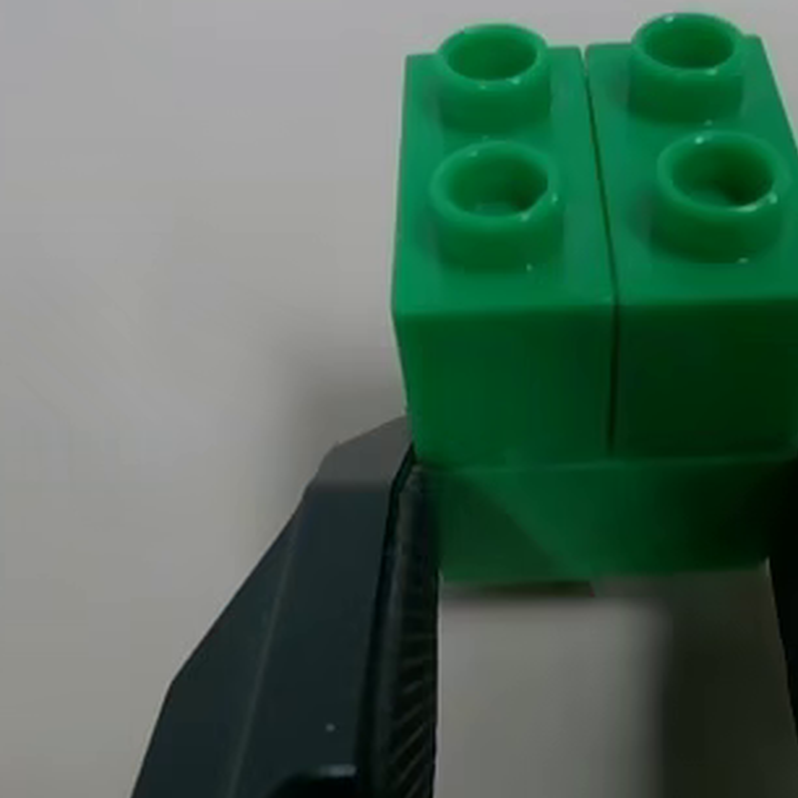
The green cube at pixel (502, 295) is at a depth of 3.0 in.
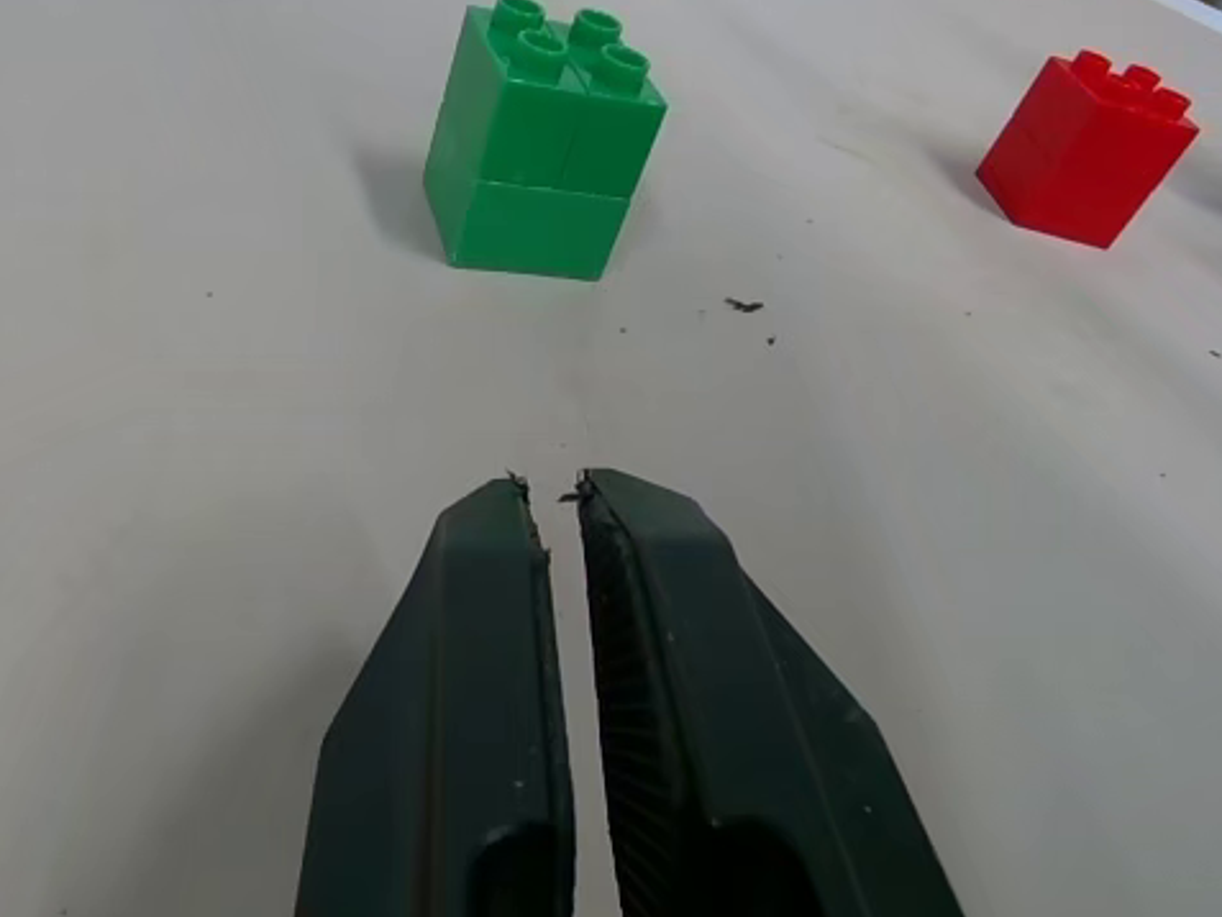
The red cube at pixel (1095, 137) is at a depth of 10.1 in.
